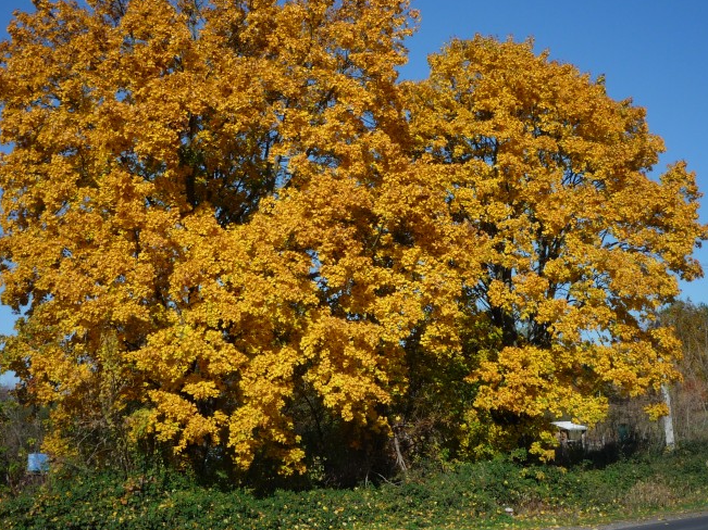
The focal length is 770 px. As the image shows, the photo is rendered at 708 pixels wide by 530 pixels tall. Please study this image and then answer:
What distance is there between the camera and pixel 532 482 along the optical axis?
20681mm

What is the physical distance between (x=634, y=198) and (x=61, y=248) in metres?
15.1

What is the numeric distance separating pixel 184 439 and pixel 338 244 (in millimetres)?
5450

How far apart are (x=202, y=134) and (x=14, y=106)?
17.0 feet

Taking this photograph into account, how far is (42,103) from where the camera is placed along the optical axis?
19.8 metres

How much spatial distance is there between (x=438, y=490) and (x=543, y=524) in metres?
2.65

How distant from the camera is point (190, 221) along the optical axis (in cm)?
1770

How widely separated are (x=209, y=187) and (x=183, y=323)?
4.87 meters

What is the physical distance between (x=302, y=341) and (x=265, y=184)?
5.72 metres

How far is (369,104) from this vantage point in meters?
19.3

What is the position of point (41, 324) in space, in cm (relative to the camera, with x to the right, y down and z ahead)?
(-716, 136, 1770)

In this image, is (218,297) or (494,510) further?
(494,510)

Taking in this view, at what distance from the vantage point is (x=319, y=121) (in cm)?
2010

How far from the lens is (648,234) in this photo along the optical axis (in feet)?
70.0

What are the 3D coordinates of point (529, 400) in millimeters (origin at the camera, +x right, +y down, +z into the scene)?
(4552, 3517, 20110)

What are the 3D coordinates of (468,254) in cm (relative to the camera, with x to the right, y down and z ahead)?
(293, -27, 1974)

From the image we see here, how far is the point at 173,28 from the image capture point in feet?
61.9

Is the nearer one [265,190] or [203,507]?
[203,507]

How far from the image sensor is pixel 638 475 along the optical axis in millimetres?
23086

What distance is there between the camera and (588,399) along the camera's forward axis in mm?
20094
